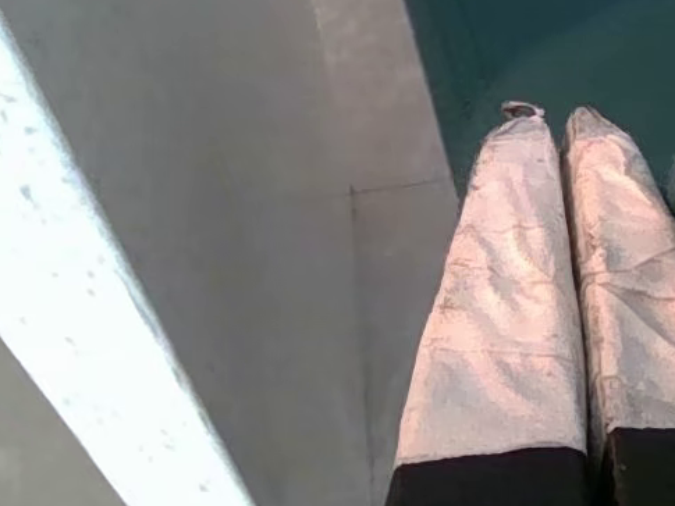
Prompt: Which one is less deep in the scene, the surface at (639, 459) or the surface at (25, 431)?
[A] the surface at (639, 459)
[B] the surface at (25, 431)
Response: [A] the surface at (639, 459)

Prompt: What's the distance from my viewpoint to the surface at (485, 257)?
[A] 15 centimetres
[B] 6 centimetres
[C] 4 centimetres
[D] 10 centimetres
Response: [D] 10 centimetres

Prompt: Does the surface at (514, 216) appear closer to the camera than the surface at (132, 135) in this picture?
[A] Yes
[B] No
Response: [A] Yes

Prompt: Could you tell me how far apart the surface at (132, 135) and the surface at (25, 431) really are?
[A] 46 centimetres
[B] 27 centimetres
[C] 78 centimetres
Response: [C] 78 centimetres

